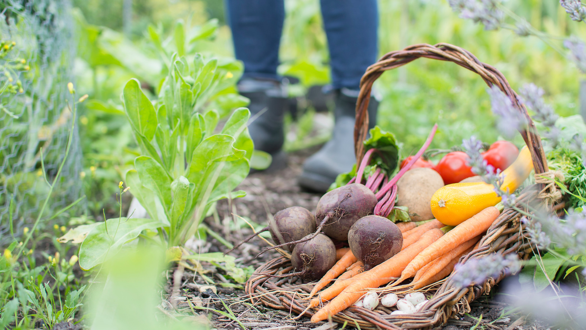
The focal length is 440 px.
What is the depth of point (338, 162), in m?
0.97
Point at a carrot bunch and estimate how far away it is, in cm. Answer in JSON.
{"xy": [404, 264], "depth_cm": 56.6}
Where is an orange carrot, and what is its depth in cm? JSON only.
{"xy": [371, 278], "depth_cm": 54.5}
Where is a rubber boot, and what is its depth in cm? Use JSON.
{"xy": [336, 145], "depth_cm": 100.5}
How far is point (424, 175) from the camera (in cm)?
65.0
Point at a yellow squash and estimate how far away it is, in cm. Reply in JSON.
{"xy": [477, 193], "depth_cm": 58.0}
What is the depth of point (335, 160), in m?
0.97
